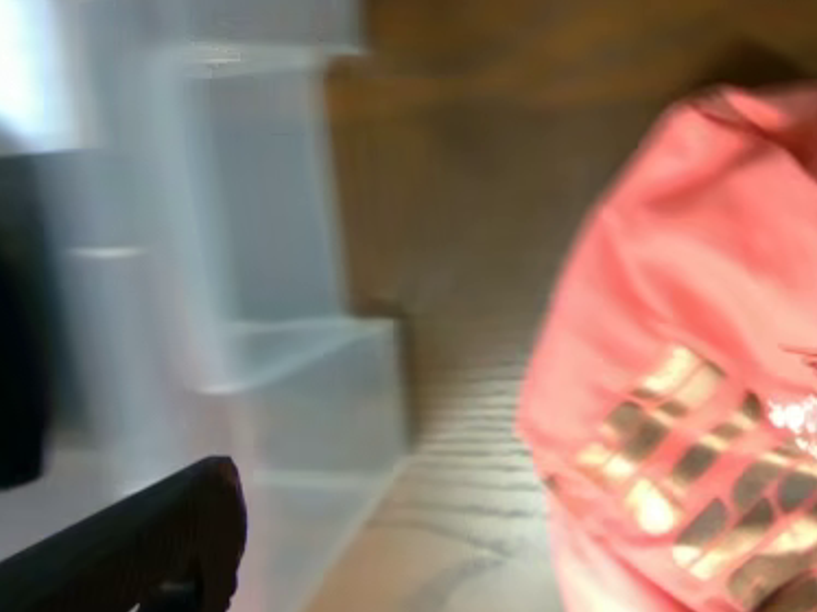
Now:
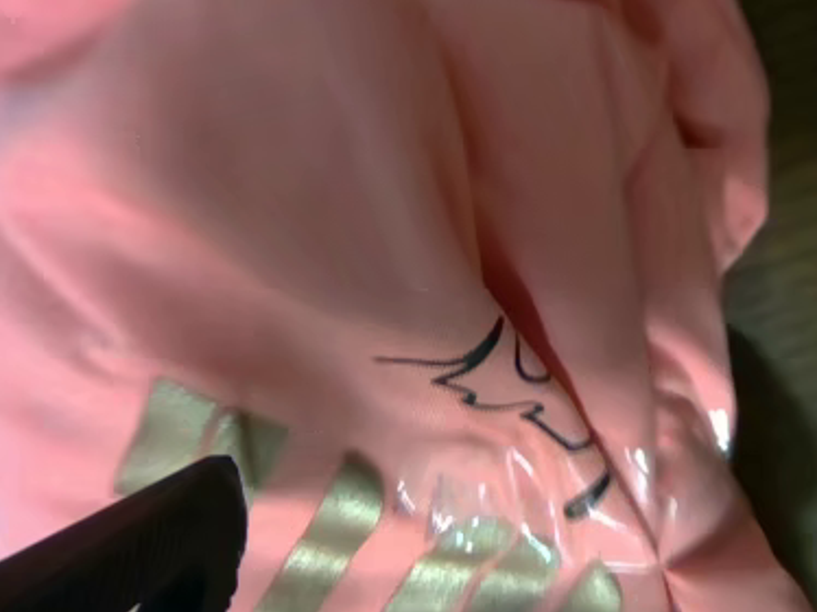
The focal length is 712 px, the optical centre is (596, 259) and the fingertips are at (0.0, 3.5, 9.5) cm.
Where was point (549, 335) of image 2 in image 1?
out of view
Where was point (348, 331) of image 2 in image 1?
[772, 334]
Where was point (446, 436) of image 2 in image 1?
[801, 391]
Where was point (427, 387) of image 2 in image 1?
[802, 366]
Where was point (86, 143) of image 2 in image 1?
[693, 240]
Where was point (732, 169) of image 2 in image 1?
out of view
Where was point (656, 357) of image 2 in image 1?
out of view
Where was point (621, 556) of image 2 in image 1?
out of view
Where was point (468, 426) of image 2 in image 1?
[813, 388]
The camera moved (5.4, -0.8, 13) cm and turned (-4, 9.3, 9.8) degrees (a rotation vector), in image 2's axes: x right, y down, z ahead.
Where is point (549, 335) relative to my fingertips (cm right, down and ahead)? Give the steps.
Match in image 1: out of view, so can't triangulate
Depth by eye ≈ 9.5 cm
Right of the camera = (x - centre x) * depth / focal length = (549 - 596) * 9.5 / 712 = -0.6 cm
Down from the camera = (y - centre y) * depth / focal length = (335 - 259) * 9.5 / 712 = 1.0 cm
From the fingertips = (right, down, depth) - fingertips = (-0.6, 1.0, 9.5) - (0.0, 3.5, 9.5) = (-0.6, -2.5, 0.0) cm
Is that point where the fingertips would close? no
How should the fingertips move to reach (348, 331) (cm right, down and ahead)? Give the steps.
Match in image 1: (772, 334)
Lens distortion: small
With the camera's turn undone = (772, 334) rotated by (4, -9.3, -9.8) degrees = (659, 262)
Parallax in x = 659 - 348 = 311 px
Pixels from centre = 659 - 596 = 63 px
Depth = (focal length * move right - pixels from centre * move ahead) / parallax = (712 * 5.4 - 63 * 13) / 311 = (3844.8 - 819) / 311 = 3025.8 / 311 = 9.7 cm
Right of the camera = (x - centre x) * depth / focal length = (348 - 596) * 9.7 / 712 = -3.4 cm
Down from the camera = (y - centre y) * depth / focal length = (331 - 259) * 9.7 / 712 = 1.0 cm
From the fingertips = (right, down, depth) - fingertips = (-3.4, 1.0, 9.7) - (0.0, 3.5, 9.5) = (-3.4, -2.5, 0.2) cm
Is that point where the fingertips would close? no
